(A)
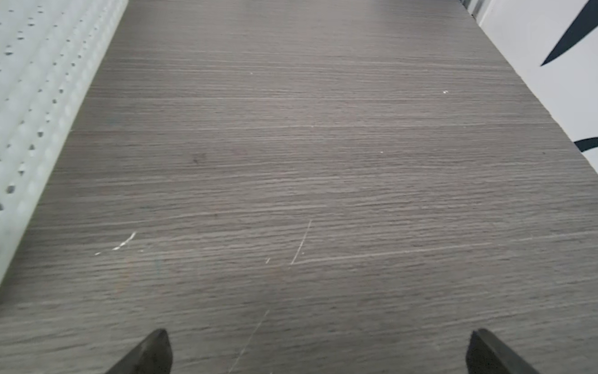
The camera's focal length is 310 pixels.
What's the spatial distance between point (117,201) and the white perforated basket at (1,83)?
about 7.0 cm
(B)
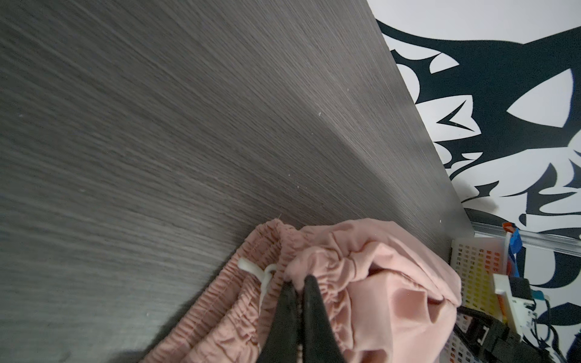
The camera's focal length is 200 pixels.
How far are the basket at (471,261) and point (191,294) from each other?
about 61.4 cm
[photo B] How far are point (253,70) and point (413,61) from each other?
about 28.3 cm
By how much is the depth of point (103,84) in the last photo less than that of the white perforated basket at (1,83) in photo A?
3.6 cm
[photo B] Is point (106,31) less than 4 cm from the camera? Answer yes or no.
no
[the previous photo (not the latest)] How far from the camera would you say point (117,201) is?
about 18.4 cm
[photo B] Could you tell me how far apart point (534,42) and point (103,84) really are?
about 42.9 cm
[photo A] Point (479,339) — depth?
about 8.6 cm
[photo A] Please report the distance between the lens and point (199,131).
about 21.8 cm
